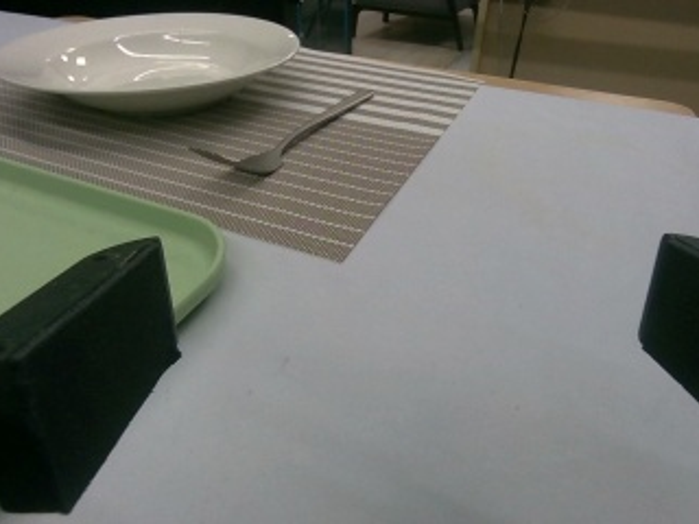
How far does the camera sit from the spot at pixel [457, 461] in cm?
13.8
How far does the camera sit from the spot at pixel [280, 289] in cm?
19.9
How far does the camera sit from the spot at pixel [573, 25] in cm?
128.5
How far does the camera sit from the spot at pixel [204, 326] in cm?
18.3
